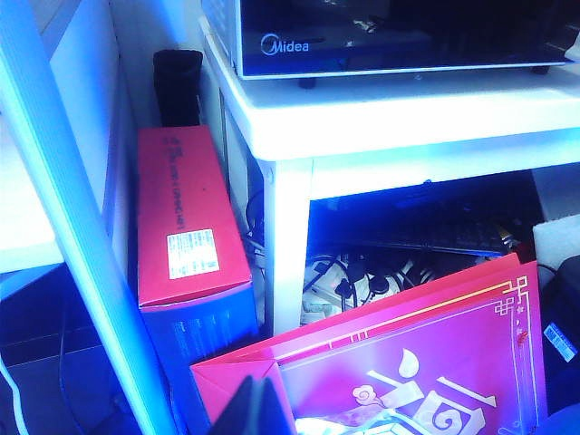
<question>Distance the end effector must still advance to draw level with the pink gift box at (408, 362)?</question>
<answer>274 millimeters</answer>
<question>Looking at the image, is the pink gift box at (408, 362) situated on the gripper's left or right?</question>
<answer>Right</answer>
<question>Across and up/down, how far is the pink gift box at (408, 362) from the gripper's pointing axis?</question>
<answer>Right: 135 millimeters, down: 299 millimeters</answer>
